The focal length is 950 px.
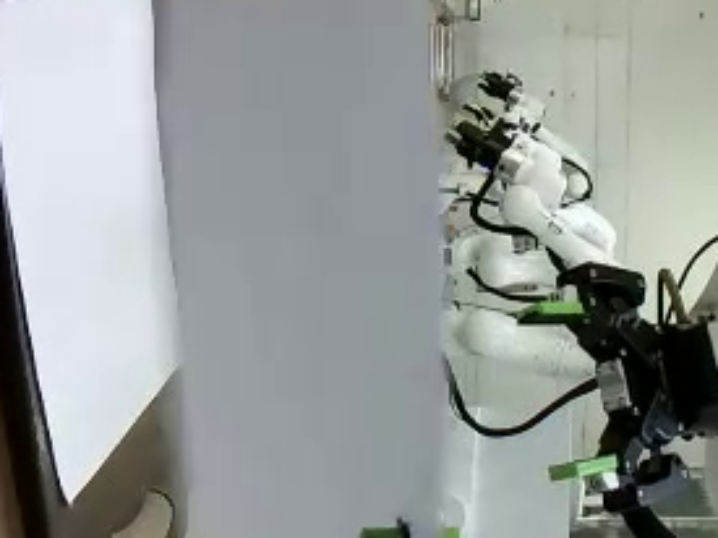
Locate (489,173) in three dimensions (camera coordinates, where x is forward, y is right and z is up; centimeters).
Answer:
(230.1, 32.1, 23.5)

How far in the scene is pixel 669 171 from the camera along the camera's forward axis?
4628 mm

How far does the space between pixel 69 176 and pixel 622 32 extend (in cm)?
435.0

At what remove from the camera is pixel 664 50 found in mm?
4473

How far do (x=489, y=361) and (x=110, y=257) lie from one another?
1723 mm

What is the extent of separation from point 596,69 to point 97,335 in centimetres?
431.0

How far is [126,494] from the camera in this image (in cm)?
63.3

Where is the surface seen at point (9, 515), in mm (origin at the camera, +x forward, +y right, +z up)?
(486, -194, -136)

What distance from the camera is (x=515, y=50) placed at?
14.992 feet

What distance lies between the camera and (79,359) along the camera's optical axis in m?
0.561

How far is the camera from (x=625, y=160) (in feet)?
15.247

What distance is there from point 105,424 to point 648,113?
4.379m

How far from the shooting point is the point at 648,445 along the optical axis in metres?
0.552

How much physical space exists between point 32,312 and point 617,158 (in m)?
4.450

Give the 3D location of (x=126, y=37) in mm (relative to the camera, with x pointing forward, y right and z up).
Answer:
(609, -156, 155)

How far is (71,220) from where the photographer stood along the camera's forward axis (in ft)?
1.800

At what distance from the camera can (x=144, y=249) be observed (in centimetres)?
65.3
